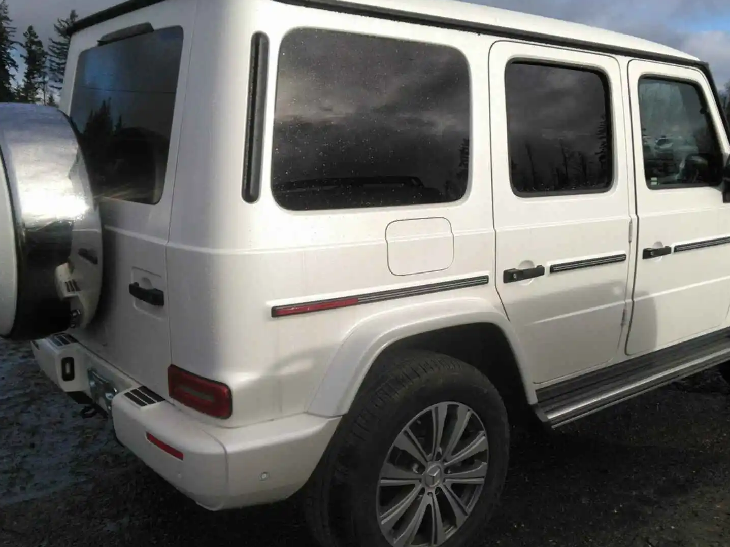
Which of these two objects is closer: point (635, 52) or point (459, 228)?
point (459, 228)

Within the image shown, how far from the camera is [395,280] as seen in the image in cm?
252

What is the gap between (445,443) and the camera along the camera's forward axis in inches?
106

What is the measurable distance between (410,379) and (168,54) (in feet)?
4.64

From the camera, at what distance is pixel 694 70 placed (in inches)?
151

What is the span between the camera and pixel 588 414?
3094 millimetres

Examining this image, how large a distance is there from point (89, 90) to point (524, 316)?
2.14 metres

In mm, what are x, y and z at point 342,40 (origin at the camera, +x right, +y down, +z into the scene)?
(-75, -788, 2441)

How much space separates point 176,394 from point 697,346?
287 cm

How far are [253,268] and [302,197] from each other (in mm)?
309

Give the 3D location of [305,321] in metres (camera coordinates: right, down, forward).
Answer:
(-0.19, 0.16, 2.33)

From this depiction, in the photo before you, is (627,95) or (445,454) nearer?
(445,454)

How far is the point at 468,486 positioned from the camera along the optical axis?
2813 mm

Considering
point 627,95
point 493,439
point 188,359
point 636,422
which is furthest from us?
point 636,422

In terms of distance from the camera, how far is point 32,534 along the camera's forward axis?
3105 millimetres

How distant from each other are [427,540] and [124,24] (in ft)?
7.69

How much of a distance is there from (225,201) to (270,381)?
0.59 metres

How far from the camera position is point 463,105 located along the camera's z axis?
2767mm

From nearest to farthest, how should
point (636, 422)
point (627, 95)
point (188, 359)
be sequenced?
point (188, 359) < point (627, 95) < point (636, 422)

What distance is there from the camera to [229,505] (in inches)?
89.9

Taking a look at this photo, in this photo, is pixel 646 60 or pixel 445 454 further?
pixel 646 60

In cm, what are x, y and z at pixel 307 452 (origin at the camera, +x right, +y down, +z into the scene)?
(-19, 59, 234)

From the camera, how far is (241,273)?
86.4 inches
